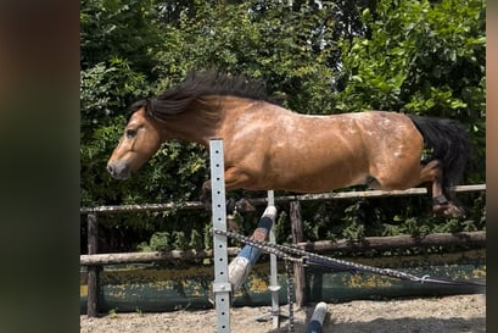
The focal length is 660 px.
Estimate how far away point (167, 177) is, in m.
6.037
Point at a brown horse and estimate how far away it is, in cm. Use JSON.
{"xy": [295, 142], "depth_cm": 427.4}
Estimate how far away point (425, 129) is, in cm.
456.6
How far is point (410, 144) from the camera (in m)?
4.464
